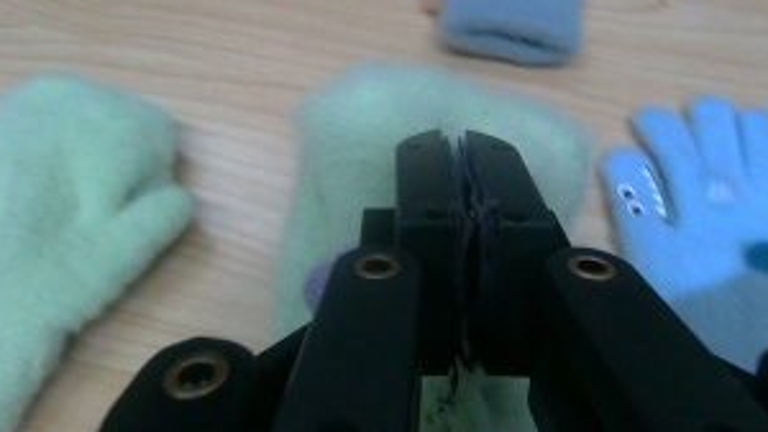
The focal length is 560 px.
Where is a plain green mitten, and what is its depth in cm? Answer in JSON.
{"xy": [62, 205], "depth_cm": 17.0}
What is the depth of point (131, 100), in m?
0.191
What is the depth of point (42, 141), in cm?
17.6
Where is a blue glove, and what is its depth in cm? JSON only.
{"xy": [725, 200], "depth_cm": 18.9}
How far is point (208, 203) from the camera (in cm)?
19.6
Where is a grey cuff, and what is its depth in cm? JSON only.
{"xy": [508, 16], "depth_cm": 22.4}
